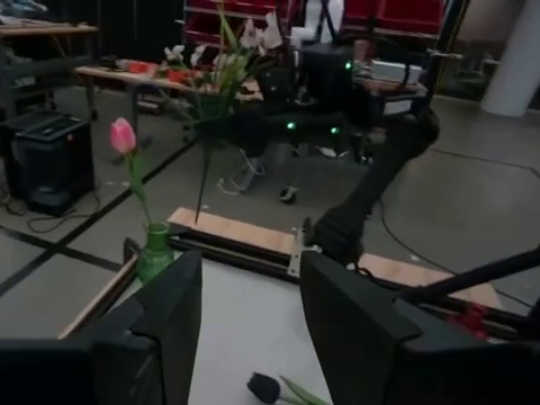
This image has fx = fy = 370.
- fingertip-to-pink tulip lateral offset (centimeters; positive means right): -15.0
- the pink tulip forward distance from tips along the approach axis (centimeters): 41.5
